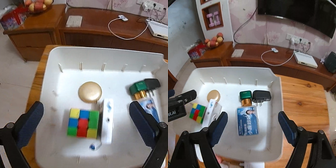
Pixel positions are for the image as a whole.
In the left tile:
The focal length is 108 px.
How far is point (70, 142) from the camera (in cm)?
20.6
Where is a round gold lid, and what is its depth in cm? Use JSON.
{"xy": [90, 92], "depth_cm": 25.4}
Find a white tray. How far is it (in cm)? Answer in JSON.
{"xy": [103, 54], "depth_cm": 24.5}
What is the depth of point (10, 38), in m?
0.76
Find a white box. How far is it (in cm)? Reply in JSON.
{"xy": [107, 121], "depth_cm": 18.3}
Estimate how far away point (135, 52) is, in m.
0.23
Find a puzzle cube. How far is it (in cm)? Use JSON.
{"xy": [83, 122], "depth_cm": 18.2}
